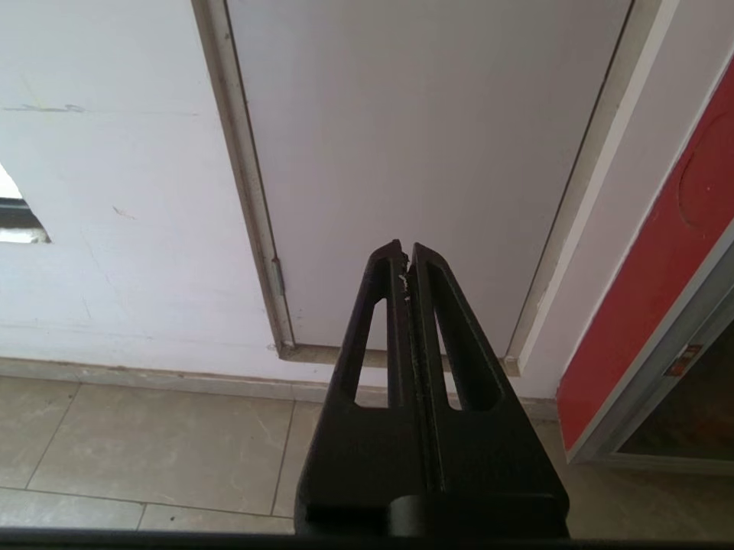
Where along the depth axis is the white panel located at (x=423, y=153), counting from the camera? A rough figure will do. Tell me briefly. That's 79 cm.
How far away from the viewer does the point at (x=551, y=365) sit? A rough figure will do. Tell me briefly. Roughly 112 cm.
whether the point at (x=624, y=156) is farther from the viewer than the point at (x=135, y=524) No
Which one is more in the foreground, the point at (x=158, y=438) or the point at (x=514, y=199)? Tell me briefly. The point at (x=514, y=199) is in front.
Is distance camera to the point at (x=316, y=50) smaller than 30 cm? No
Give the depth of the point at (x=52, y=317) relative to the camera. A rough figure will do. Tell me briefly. Around 118 cm.
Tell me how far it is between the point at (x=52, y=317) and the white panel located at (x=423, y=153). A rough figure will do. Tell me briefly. Estimated: 97 cm.
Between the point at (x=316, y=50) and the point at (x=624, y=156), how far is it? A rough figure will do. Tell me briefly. ~47 cm
